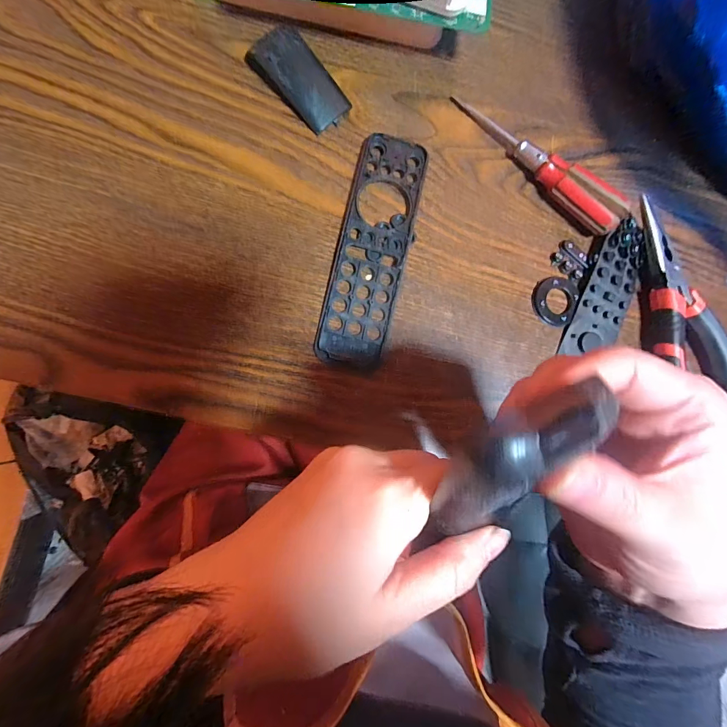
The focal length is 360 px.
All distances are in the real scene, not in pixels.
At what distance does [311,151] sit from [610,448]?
235 millimetres

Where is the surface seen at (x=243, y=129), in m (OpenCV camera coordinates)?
(-0.077, -0.150, 0.232)

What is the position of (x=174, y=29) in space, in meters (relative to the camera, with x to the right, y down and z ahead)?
(-0.120, -0.212, 0.229)

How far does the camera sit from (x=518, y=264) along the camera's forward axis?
0.252 m

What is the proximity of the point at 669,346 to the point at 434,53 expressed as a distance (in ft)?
0.844

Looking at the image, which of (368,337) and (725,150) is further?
(725,150)

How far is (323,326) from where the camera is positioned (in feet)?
0.749

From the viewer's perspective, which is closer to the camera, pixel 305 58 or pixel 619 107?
pixel 305 58

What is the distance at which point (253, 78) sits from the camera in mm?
234

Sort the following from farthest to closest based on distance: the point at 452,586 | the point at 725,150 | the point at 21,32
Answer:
the point at 725,150
the point at 21,32
the point at 452,586

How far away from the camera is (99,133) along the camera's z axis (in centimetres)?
21.6

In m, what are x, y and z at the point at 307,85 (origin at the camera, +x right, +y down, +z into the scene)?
(-0.035, -0.176, 0.229)

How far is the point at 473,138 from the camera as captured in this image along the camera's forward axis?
0.254 meters

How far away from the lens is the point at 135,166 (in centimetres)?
21.9

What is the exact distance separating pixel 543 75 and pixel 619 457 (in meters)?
0.280

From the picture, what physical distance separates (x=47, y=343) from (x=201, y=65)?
0.195 meters

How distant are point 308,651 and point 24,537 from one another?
99.3 centimetres

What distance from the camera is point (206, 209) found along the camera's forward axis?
22.4cm

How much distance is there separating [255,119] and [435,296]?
0.164 metres

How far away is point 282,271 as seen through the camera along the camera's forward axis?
230 mm

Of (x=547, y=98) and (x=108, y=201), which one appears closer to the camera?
(x=108, y=201)

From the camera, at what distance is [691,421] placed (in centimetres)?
11.8

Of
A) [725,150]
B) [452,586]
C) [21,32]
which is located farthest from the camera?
[725,150]
